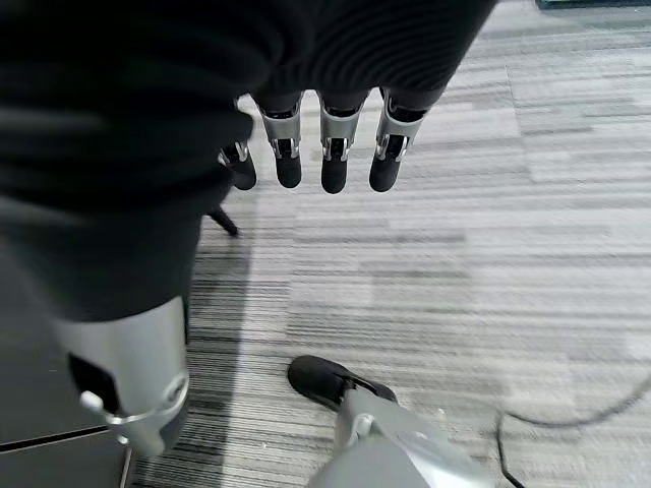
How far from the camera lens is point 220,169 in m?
0.070

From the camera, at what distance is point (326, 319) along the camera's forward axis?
2.038ft

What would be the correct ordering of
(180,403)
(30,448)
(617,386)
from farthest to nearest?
(617,386) > (30,448) > (180,403)

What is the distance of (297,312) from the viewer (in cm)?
63.5

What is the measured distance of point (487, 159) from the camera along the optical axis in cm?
68.6

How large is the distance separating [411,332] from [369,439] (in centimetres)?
38.0

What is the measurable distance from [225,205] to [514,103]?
2.288ft

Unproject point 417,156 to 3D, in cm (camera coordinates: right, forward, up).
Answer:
(23.8, 71.7, 22.9)

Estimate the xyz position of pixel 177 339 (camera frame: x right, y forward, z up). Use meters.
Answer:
(-0.035, 0.084, -0.021)

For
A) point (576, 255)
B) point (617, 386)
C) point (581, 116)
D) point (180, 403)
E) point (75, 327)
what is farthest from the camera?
point (581, 116)

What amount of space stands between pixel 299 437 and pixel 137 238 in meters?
0.586

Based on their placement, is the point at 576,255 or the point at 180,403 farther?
the point at 576,255

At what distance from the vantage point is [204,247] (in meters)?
0.725

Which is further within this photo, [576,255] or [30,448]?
[576,255]

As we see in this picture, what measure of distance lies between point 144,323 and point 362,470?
17.1 cm

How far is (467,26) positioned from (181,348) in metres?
0.101

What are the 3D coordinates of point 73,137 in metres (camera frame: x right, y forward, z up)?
(-0.035, 0.047, 0.018)

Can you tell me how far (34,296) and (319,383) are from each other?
53.3 cm

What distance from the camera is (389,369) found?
1.876 feet

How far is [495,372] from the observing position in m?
0.544

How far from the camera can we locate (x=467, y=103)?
0.745m

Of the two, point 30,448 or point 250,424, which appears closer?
point 30,448

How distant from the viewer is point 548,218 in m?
0.622
